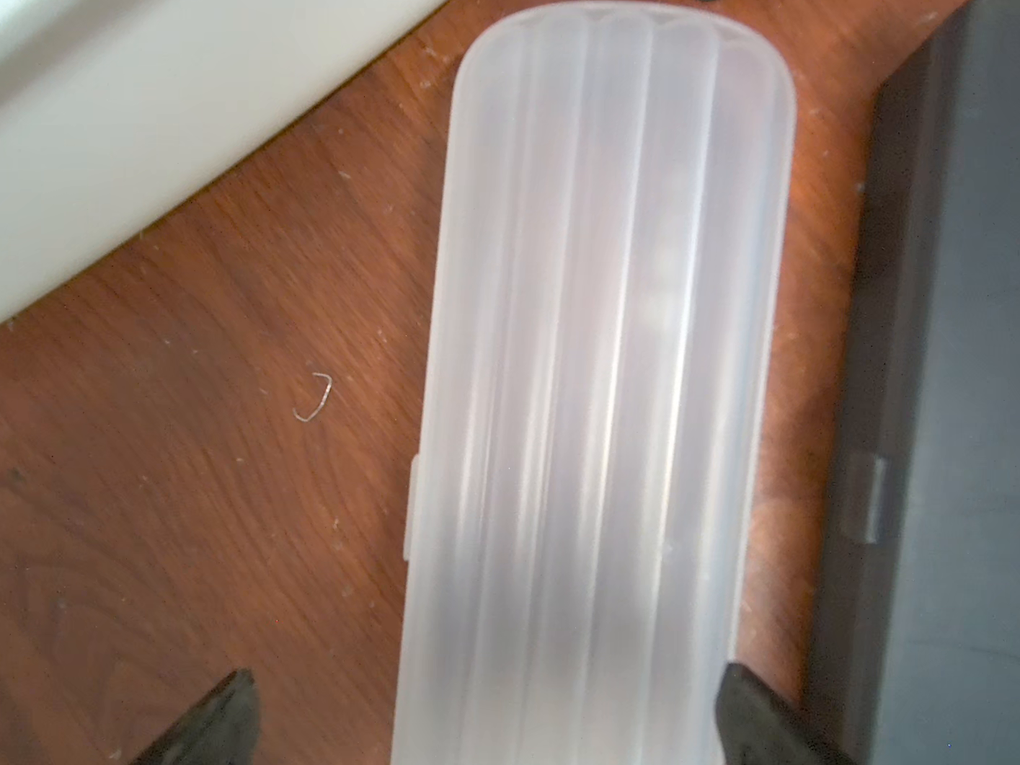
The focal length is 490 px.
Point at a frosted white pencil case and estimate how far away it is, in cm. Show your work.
Position in the image: (590, 381)
Endpoints: (423, 404), (758, 441)
Apparent size = sqrt((758 - 423)**2 + (441 - 404)**2) = 337 px
Physical size ~ 8.3 cm
Depth = focal length * physical size / apparent size = 490 * 8.3 / 337 = 12.1 cm
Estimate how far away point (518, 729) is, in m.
0.122
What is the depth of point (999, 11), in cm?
9.5
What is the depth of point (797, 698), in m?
0.124
